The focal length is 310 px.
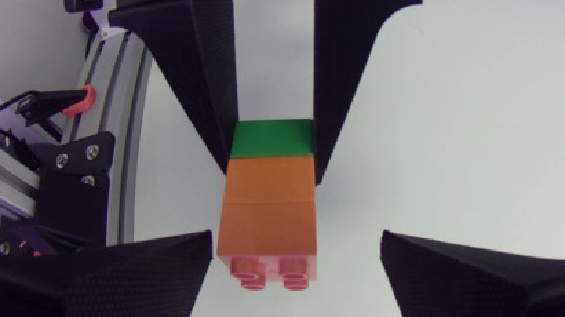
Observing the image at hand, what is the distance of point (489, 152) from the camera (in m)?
0.233

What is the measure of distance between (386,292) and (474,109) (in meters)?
0.188

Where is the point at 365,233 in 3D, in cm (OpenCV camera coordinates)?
(6.1, 5.5, 22.0)

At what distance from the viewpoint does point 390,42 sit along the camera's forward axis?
308 mm

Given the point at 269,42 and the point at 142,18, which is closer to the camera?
the point at 142,18

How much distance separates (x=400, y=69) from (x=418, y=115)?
2.25 inches

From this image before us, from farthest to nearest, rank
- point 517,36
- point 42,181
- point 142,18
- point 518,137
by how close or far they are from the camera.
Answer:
point 517,36 → point 518,137 → point 42,181 → point 142,18

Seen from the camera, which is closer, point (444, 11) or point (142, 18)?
point (142, 18)

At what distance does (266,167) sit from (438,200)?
17.1cm

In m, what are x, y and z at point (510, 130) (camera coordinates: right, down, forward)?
(0.215, -0.027, 0.239)

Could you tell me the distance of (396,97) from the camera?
27.3 centimetres

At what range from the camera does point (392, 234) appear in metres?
0.106

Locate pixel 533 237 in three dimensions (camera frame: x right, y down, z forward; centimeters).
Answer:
(20.5, 6.6, 19.1)

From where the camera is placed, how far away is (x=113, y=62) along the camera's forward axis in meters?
0.302

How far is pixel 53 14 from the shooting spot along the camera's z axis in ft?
3.771

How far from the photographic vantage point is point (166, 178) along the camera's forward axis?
266 millimetres

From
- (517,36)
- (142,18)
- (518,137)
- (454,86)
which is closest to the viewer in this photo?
(142,18)

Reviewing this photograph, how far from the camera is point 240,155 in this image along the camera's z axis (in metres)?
0.116

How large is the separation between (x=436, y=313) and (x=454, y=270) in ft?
0.050

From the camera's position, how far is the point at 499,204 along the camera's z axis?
0.210 meters

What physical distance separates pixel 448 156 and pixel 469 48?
0.151m

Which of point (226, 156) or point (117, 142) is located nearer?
point (226, 156)
